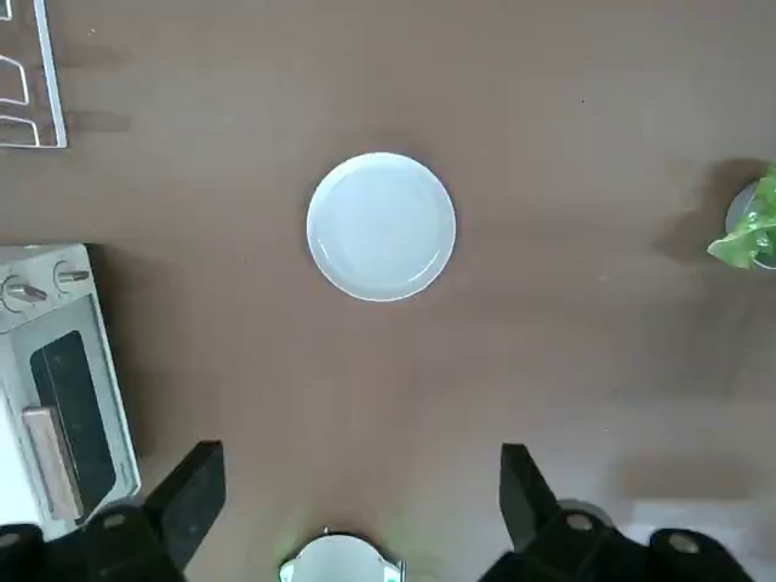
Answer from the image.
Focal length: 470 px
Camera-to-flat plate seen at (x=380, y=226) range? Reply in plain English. About 59.2 cm.
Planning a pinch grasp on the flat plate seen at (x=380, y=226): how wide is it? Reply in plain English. I'd say 18.6 cm.
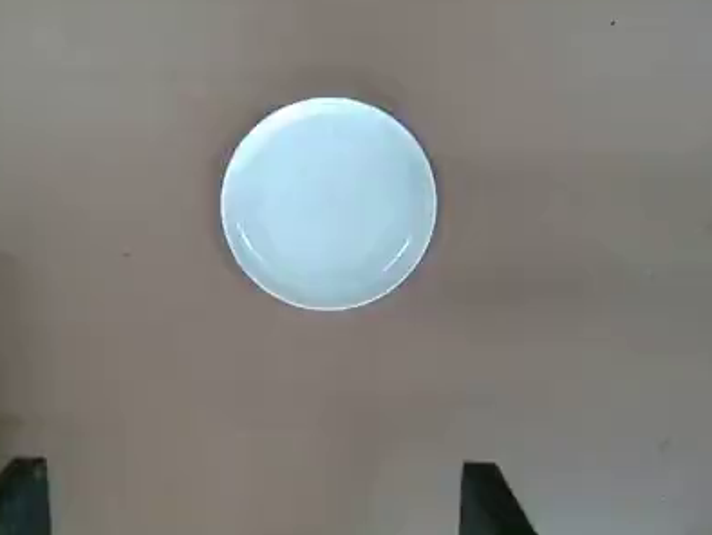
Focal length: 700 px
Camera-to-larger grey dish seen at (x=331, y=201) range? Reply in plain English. About 61.0 cm.
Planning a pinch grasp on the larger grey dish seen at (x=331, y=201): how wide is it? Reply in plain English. I'd say 18.6 cm.
